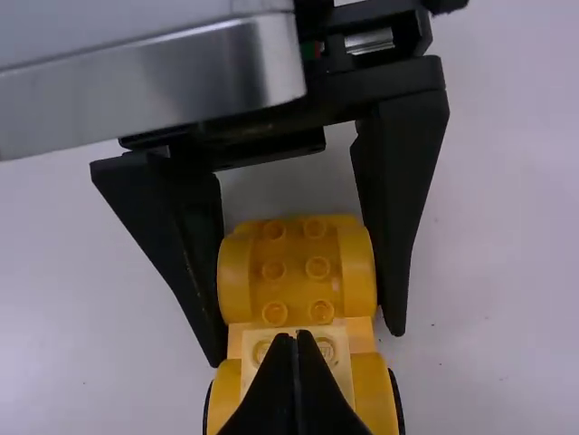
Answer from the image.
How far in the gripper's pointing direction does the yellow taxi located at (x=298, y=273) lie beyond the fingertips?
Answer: 23 mm
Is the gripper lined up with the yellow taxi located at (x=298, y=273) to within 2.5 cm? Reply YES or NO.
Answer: YES
